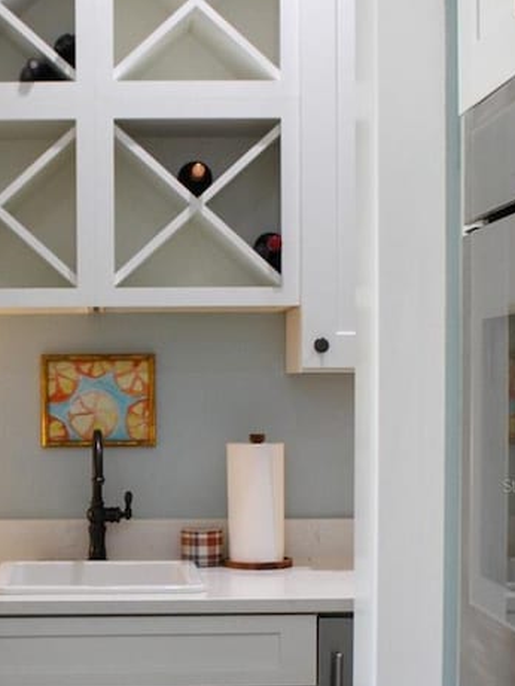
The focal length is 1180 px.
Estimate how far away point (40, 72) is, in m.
2.635
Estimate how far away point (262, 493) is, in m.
2.783
